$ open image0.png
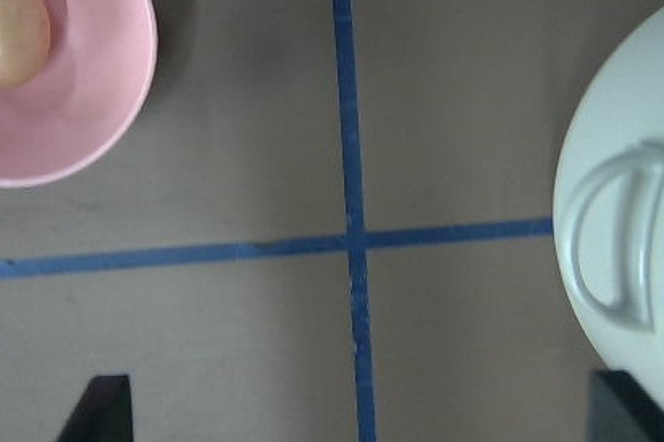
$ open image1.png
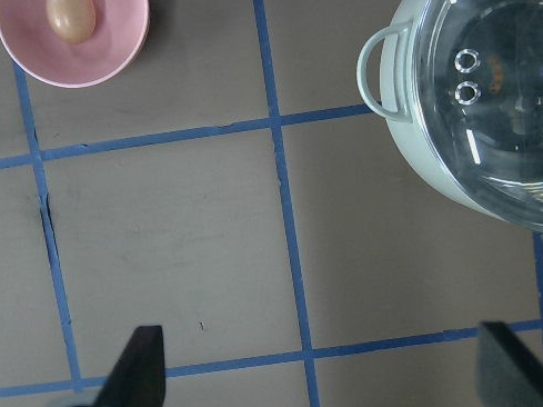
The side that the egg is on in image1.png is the left.
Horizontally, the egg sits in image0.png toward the left.
